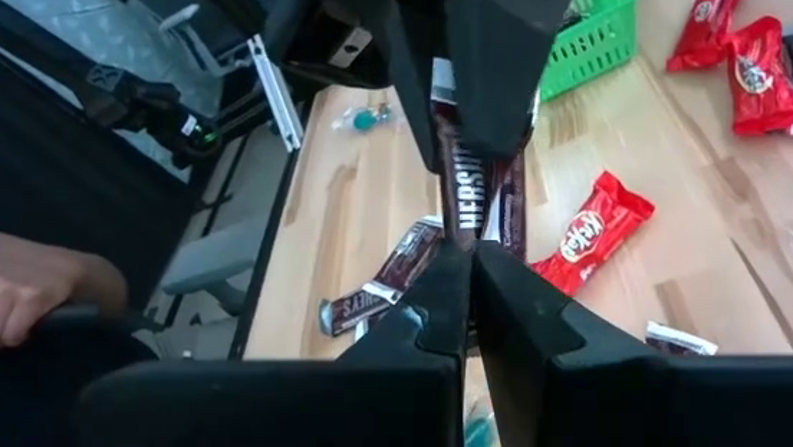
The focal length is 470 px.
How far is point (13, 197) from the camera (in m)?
1.839
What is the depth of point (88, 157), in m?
2.122
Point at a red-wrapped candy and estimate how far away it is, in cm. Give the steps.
Location: (614, 212)
Edges: (572, 221), (612, 252)
Size in pixels = sqrt((612 - 572)^2 + (252 - 221)^2) = 51 px
Actual size: about 2.7 cm
Depth = focal length * actual size / size in pixels = 470 * 2.7 / 51 = 24.9 cm
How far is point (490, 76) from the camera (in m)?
0.109
